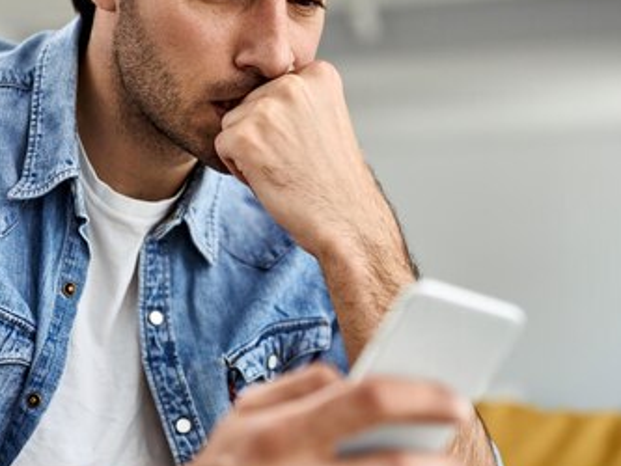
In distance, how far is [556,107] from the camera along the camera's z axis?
8751 millimetres

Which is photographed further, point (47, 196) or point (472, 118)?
point (472, 118)

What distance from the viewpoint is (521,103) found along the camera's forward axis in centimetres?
857

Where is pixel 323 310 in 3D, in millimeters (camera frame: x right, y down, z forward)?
(13, 79, 1381)

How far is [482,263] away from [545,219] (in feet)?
1.89

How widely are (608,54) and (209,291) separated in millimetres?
5972

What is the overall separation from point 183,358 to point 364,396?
2.24 ft

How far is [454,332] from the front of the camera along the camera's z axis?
683mm

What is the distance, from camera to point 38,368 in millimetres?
1212

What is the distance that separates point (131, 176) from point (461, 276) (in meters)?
8.77

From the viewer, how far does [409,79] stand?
7360 mm

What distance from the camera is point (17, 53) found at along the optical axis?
135 cm

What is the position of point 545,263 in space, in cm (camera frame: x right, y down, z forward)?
(172, 23, 991)

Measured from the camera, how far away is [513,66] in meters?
7.22

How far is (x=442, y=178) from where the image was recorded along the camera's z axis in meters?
10.1

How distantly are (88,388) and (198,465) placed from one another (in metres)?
0.59

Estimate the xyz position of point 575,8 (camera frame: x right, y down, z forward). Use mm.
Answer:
(1304, -1107, 6646)

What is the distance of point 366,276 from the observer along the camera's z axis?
1153 mm

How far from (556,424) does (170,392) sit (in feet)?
4.19

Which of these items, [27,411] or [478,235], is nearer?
[27,411]
